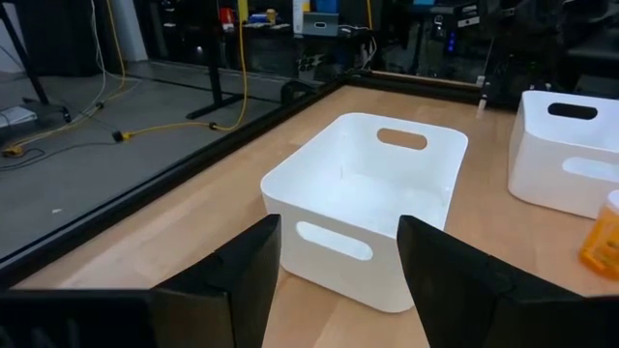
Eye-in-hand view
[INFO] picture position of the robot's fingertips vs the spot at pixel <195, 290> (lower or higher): Higher.
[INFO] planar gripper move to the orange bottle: Right by 23.8cm, down by 9.3cm.
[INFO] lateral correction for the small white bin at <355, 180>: Right.
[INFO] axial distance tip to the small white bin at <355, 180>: 27.3cm.
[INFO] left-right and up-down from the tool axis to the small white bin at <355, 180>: Right by 4.3cm, down by 8.3cm.
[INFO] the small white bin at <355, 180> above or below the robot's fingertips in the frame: Above.
